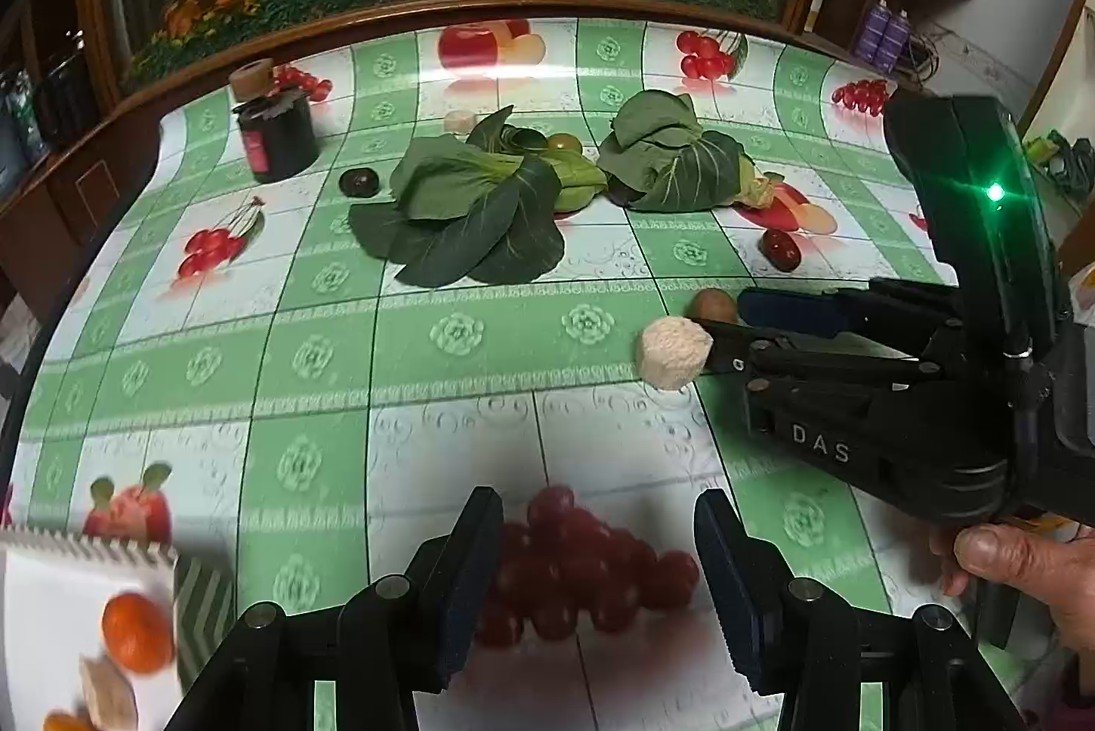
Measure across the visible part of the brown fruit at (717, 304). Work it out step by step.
Actual span ≈ 2.2 cm
Edge pixels: (688, 303), (737, 306)
Span in pixels = √((737 - 688)² + (306 - 303)²) = 49 px
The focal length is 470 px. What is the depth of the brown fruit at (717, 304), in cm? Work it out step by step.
Distance from the camera = focal length · actual span / span in pixels = 470 · 2.2 / 49 = 21.1 cm
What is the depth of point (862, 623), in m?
0.07
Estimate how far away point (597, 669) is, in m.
0.13
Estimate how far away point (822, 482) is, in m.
0.18
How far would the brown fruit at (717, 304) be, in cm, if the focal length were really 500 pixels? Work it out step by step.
Distance from the camera = focal length · actual span / span in pixels = 500 · 2.2 / 49 = 22.4 cm
